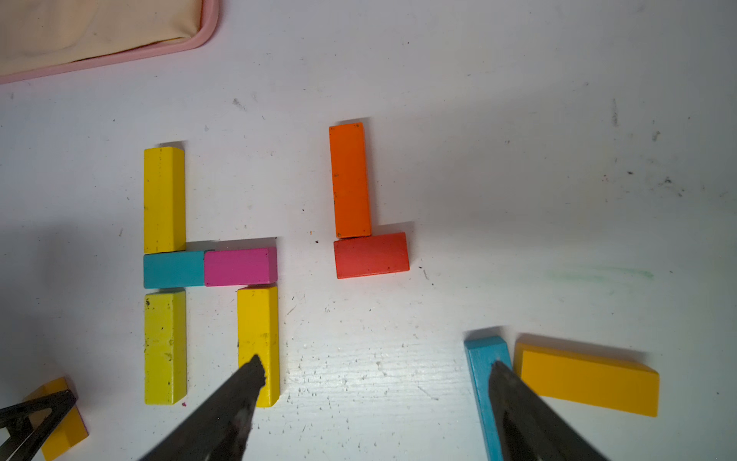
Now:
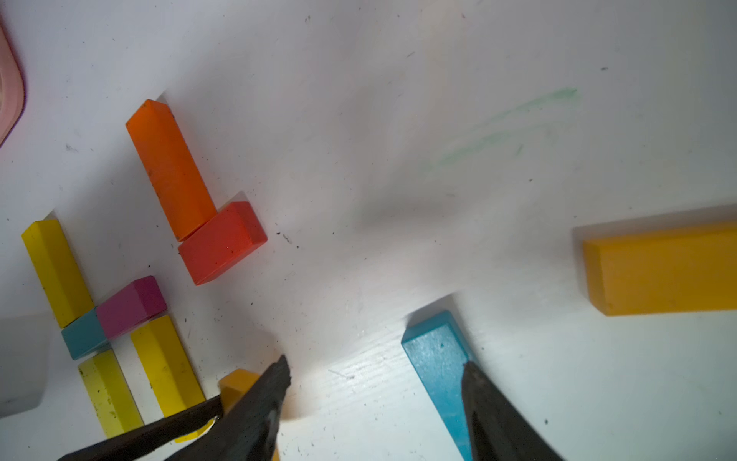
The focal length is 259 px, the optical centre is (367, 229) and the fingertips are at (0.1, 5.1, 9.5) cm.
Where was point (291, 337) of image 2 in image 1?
[395, 350]
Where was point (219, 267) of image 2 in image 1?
[367, 274]
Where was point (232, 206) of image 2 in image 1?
[401, 234]
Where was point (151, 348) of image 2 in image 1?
[258, 312]
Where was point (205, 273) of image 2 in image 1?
[352, 273]
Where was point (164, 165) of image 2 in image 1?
[353, 176]
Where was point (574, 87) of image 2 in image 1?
[653, 273]
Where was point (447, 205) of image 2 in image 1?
[553, 304]
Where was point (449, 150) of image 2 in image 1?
[568, 271]
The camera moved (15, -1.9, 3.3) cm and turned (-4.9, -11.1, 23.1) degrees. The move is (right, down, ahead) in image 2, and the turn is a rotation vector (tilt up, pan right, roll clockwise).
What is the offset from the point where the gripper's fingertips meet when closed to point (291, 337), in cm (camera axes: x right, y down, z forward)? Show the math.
Same point in image 1: (395, 350)
Lens distortion: small
With the camera's turn undone = (395, 350) rotated by (4.9, 11.1, -23.1) degrees = (487, 300)
Disparity in x = 487 - 291 = 196 px
Pixels from centre = 487 - 367 = 120 px
Depth = (focal length * move right - pixels from centre * move ahead) / disparity = (259 * 15 - 120 * 3.3) / 196 = (3885 - 396) / 196 = 3489 / 196 = 17.8 cm
Right of the camera: about -5.2 cm
Down from the camera: about 7.0 cm
Offset = (right, down, depth) - fingertips = (-5.2, 7.0, 17.8) - (0.1, 5.1, 9.5) = (-5.3, 1.9, 8.3) cm
Between the fingers? no
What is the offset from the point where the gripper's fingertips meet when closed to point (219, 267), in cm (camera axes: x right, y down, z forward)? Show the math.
Same point in image 1: (367, 274)
Lens distortion: small
With the camera's turn undone = (367, 274) rotated by (4.9, 11.1, -23.1) degrees = (430, 239)
Disparity in x = 430 - 219 = 211 px
Pixels from centre = 430 - 367 = 63 px
Depth = (focal length * move right - pixels from centre * move ahead) / disparity = (259 * 15 - 63 * 3.3) / 211 = (3885 - 207.9) / 211 = 3677.1 / 211 = 17.4 cm
Right of the camera: about -10.0 cm
Down from the camera: about 2.4 cm
Offset = (right, down, depth) - fingertips = (-10.0, 2.4, 17.4) - (0.1, 5.1, 9.5) = (-10.1, -2.7, 7.9) cm
Between the fingers? no
